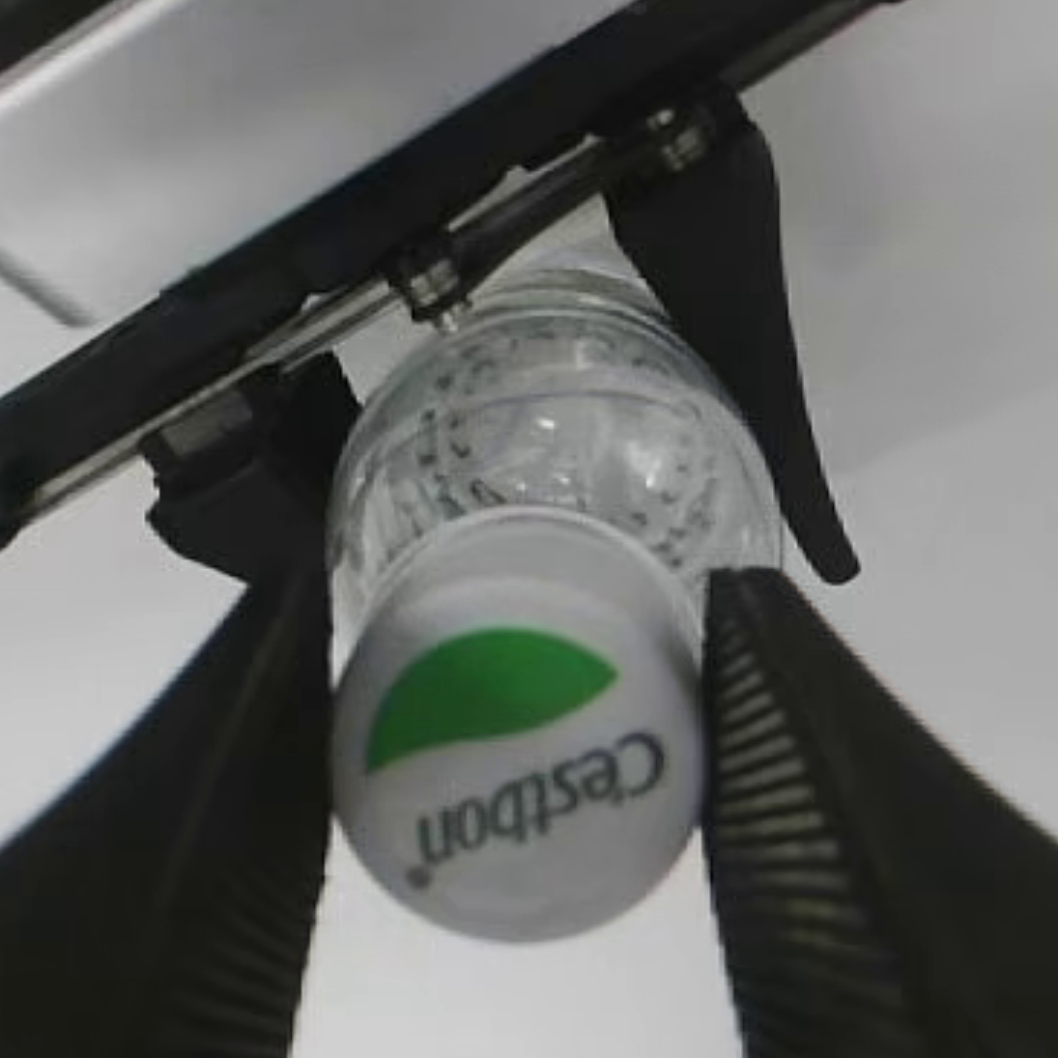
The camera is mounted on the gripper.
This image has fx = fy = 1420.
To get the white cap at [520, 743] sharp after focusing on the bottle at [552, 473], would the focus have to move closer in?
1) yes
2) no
1
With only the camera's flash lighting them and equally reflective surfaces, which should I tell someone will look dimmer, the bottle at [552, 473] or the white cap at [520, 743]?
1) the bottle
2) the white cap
1
